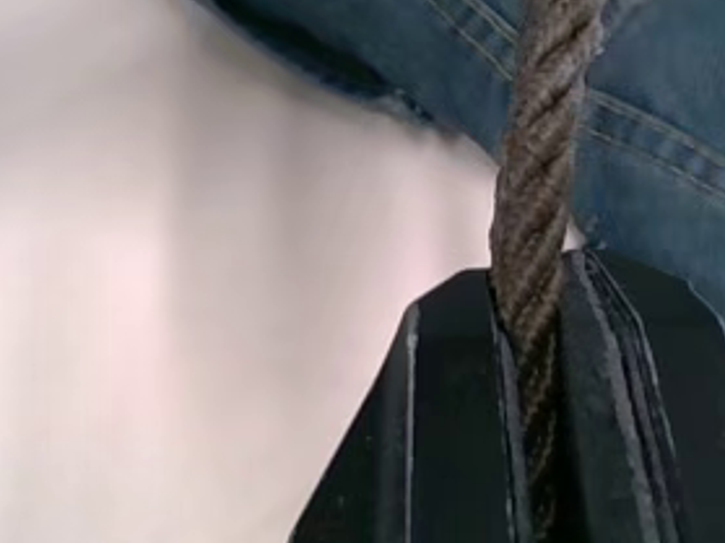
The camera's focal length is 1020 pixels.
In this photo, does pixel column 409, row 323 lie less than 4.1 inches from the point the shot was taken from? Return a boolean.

true

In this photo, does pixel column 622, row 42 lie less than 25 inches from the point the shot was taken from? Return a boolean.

true

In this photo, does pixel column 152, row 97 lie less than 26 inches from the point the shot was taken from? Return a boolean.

true

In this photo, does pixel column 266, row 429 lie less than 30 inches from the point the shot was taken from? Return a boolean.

true

